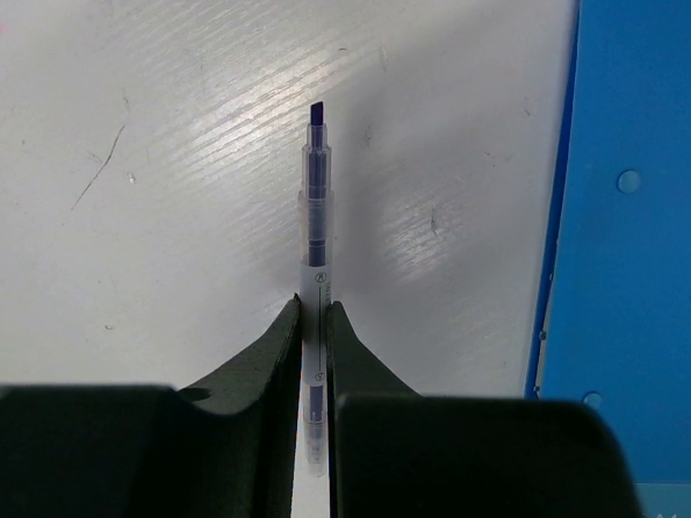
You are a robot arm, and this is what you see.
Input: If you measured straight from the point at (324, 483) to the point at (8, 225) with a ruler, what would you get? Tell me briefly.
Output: ~7.8 in
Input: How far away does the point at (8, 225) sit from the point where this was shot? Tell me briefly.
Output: I'd say 6.9 in.
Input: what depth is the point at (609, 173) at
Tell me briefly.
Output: The depth is 6.2 in.
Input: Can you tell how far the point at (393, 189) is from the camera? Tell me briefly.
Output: Maybe 6.6 in.
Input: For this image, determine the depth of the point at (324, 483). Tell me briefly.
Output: Roughly 1.2 in.
